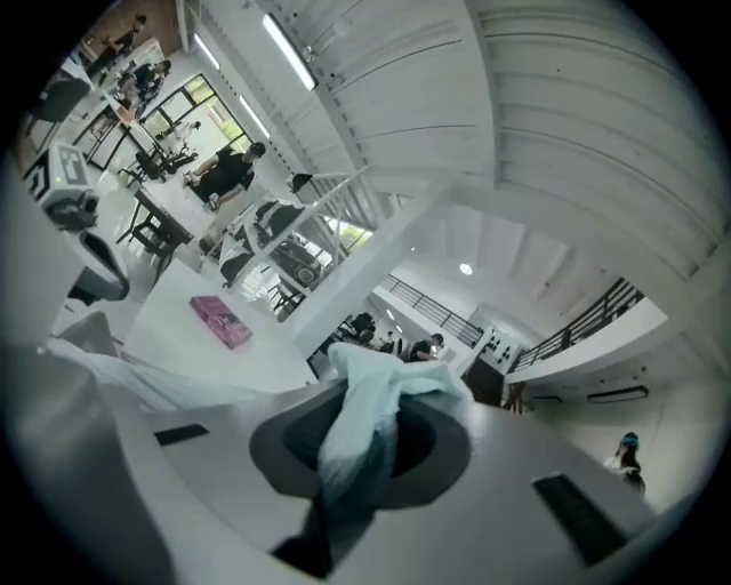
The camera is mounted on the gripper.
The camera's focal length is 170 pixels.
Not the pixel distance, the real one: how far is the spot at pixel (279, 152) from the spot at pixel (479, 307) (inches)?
About 335 inches.
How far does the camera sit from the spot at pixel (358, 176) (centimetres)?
About 103 centimetres.
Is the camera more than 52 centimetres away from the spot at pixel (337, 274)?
Yes.
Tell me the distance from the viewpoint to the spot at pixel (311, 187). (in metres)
About 1.74 metres.
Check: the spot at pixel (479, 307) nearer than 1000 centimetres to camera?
Yes.
